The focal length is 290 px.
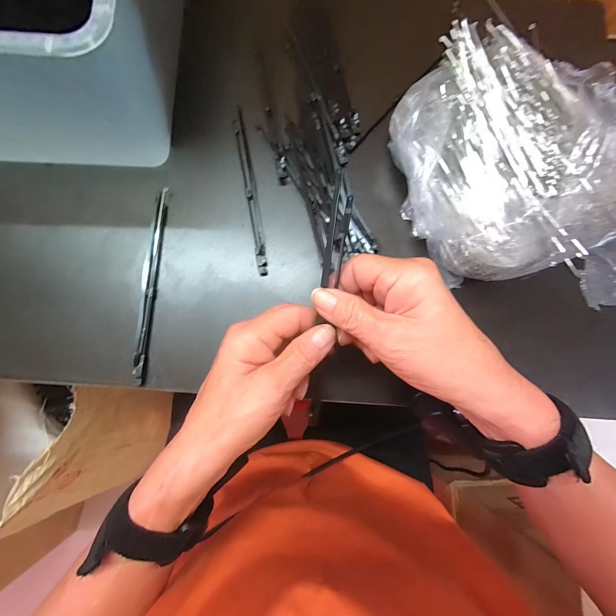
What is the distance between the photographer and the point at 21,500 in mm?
343

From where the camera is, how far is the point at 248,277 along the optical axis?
0.288 metres

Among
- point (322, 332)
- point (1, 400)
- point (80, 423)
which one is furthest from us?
point (1, 400)

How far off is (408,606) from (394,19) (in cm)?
55.8

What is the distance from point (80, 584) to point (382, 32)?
1.841ft

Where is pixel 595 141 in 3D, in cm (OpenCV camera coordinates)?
(24.0, -13.9, 24.4)

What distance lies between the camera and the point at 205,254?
29.0 centimetres

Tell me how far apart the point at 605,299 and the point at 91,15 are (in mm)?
471

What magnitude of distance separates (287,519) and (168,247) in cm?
27.3

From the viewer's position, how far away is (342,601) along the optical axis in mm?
182

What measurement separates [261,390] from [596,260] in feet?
1.173

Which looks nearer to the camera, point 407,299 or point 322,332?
point 407,299

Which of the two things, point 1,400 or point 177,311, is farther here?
point 1,400

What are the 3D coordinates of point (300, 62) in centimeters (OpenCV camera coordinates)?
(-0.8, -27.6, 32.9)

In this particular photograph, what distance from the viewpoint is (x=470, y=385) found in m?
0.157

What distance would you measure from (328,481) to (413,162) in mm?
355

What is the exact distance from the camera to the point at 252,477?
1.060 feet

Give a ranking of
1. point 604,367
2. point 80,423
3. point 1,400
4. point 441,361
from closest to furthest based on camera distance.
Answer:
point 441,361 < point 604,367 < point 80,423 < point 1,400

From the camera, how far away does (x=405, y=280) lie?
167 millimetres

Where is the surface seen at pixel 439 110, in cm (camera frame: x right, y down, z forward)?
(12.4, -18.6, 27.5)

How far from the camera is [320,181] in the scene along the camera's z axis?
0.982 ft

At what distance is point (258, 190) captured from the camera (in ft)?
0.994

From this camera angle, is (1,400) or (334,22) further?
(1,400)
